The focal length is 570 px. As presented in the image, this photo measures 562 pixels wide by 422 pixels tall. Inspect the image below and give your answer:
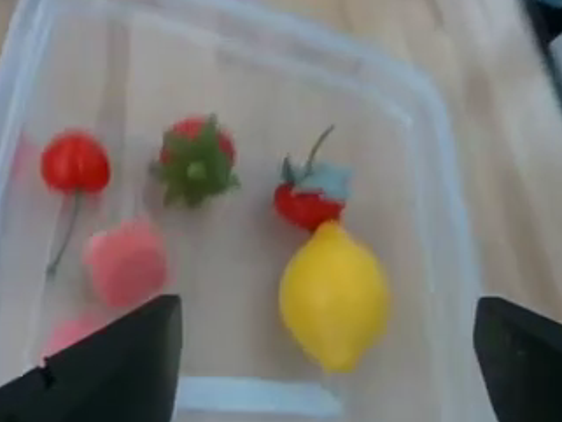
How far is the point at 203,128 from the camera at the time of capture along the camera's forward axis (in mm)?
225

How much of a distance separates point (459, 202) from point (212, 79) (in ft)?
0.449

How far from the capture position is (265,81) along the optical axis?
302 millimetres

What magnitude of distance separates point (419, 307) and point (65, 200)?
0.171m

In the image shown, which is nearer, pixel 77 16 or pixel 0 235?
pixel 0 235

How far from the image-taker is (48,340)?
0.198 m

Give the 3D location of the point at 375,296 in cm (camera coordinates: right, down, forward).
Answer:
(3.6, 3.3, 21.8)

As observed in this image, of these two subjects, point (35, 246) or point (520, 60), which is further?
point (520, 60)

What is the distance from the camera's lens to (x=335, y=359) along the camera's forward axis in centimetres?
21.0

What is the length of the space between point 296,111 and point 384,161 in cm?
5.6

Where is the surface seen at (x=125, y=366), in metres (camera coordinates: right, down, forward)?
(-0.021, 0.021, 0.076)

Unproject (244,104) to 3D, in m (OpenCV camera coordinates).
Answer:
(-0.019, -0.054, 0.289)

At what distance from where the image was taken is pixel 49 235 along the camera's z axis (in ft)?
0.707

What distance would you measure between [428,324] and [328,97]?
13.5 cm

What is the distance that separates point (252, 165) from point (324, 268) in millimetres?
78

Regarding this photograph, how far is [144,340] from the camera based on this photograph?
0.084 meters

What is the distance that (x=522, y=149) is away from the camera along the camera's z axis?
0.380 meters

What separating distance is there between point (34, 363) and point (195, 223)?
0.278 feet

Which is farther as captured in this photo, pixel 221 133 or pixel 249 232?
pixel 249 232

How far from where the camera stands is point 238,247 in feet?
0.816

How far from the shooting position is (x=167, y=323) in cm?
9.3

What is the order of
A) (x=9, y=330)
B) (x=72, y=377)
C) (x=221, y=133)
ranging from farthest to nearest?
(x=221, y=133), (x=9, y=330), (x=72, y=377)

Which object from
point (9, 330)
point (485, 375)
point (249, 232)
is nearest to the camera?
point (485, 375)
